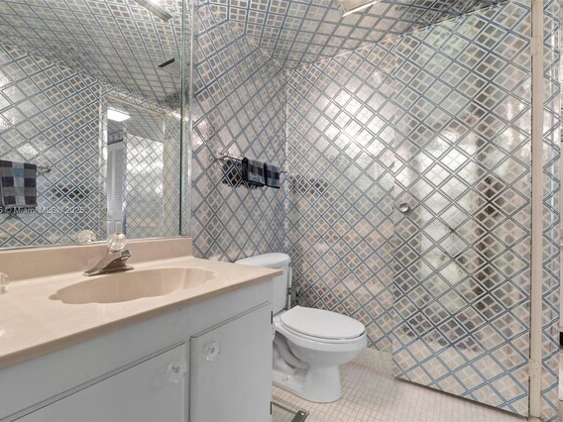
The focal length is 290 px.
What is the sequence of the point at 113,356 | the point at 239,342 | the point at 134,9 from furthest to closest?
the point at 134,9, the point at 239,342, the point at 113,356

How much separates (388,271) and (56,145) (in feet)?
6.49

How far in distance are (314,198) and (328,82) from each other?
0.91 m

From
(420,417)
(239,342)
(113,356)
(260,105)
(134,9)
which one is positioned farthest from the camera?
(260,105)

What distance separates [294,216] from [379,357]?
1.20 metres

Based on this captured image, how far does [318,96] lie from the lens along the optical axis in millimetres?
2319

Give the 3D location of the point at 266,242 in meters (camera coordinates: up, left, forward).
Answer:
(-0.23, 0.12, 2.16)

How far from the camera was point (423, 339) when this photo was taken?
1901 millimetres

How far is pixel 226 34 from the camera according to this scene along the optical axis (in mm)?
1824

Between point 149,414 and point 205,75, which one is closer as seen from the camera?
point 149,414

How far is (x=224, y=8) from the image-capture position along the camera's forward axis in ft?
5.67

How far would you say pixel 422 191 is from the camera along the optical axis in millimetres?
1916

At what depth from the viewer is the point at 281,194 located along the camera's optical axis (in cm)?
237

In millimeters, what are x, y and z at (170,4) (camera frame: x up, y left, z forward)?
(1096, 587, 1522)

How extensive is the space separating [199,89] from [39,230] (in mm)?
1057

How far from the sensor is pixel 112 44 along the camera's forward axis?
1.29 metres

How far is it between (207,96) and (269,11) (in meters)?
0.66

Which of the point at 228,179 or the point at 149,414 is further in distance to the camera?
the point at 228,179

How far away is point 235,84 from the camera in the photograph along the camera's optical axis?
1.88 m

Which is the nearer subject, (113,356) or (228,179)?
(113,356)

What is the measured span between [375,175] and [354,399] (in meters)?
1.44

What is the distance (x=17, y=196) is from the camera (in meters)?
0.97

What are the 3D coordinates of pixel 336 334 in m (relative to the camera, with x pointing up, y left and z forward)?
(-0.68, -0.30, 1.59)
